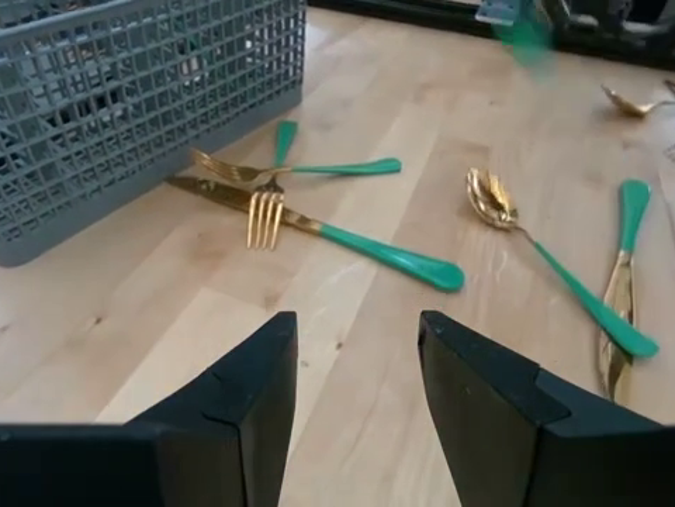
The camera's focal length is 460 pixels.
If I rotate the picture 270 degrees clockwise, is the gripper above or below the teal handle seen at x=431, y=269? Below.
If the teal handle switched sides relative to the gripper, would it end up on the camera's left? Yes.
